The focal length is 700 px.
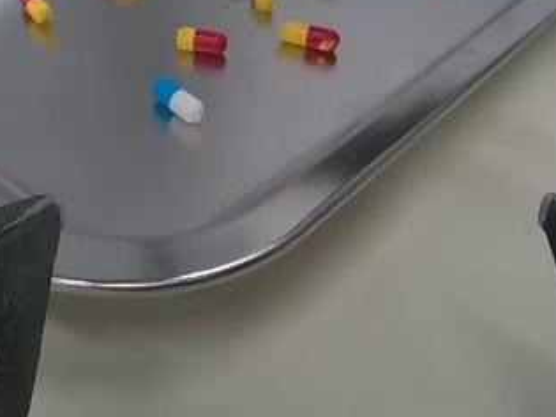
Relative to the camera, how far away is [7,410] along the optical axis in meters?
0.081

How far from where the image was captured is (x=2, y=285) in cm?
7.9

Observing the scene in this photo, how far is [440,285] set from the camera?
160 mm

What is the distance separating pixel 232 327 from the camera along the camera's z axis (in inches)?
5.70

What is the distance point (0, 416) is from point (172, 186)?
3.94 inches

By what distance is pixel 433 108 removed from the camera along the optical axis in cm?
17.0

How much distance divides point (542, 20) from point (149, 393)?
15.9 cm

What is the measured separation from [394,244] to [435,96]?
39 millimetres

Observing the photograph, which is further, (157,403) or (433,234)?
(433,234)

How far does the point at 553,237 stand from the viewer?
0.320ft

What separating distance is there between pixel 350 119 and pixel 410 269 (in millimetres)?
56

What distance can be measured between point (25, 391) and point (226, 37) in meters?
0.157

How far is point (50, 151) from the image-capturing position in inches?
7.10

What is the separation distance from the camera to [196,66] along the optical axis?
0.717 feet

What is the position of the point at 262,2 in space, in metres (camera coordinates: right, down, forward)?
(-0.006, -0.075, 0.249)

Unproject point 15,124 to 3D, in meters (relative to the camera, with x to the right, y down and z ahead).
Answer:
(-0.072, -0.023, 0.187)

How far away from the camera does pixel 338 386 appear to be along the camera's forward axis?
0.453ft

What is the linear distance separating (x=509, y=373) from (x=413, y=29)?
0.141 metres

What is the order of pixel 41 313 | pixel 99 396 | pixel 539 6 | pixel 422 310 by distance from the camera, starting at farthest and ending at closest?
pixel 539 6, pixel 422 310, pixel 99 396, pixel 41 313

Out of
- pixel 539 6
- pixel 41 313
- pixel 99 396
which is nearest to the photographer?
pixel 41 313

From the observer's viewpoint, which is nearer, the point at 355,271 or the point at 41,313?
the point at 41,313

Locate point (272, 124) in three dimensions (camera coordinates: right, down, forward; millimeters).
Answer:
(-2, -24, 198)
